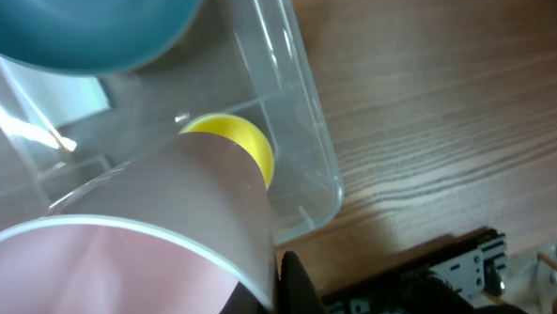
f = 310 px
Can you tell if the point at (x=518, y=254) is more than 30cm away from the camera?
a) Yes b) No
a
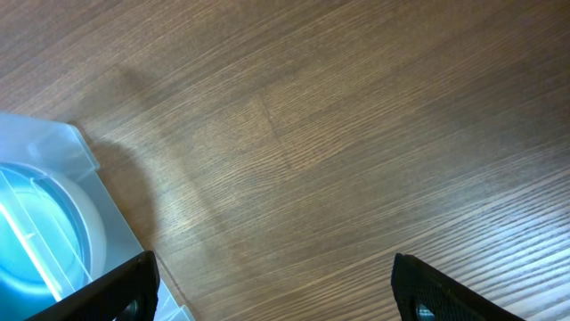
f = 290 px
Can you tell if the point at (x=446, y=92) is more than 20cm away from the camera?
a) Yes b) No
a
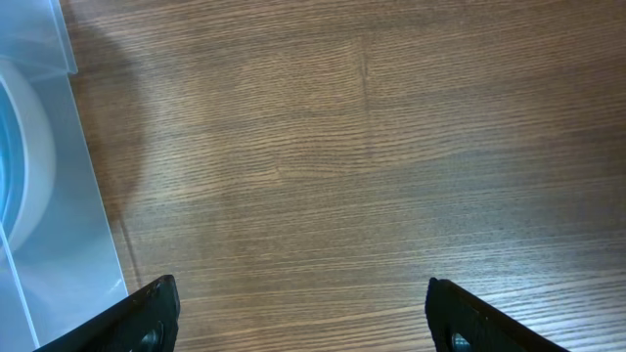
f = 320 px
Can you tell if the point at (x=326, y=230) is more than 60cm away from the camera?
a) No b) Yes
a
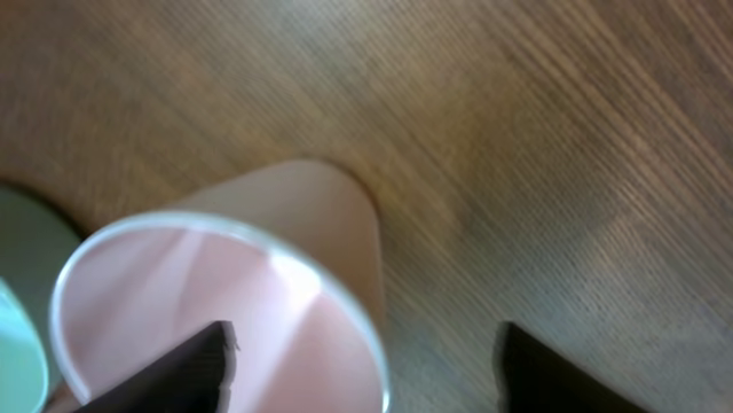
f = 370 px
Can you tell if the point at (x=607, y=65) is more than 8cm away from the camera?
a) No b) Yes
b
